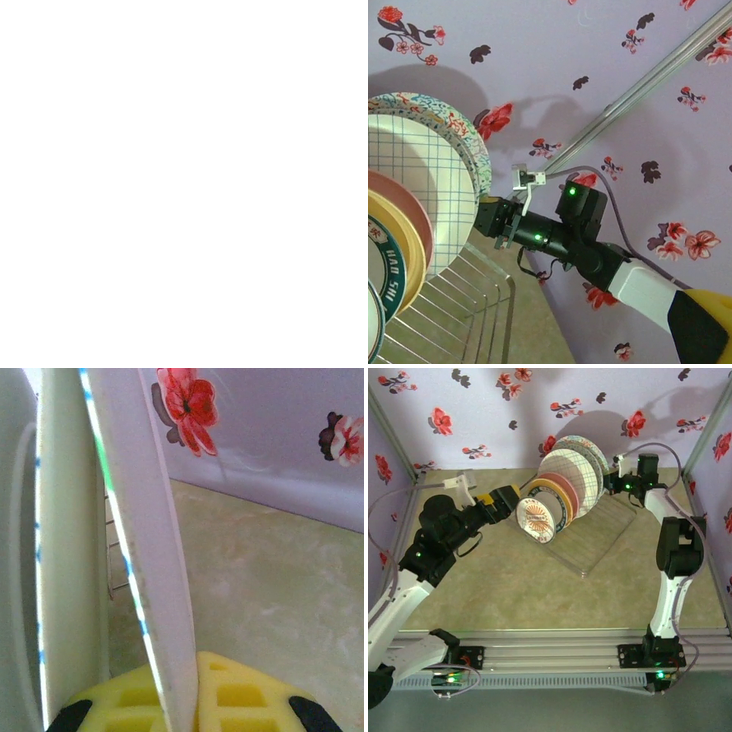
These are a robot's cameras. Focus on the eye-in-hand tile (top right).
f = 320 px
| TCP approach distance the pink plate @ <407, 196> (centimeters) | 25.9 |
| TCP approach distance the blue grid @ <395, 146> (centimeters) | 34.3 |
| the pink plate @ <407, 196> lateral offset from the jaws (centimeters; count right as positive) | -13.0 |
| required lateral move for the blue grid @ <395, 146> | left |
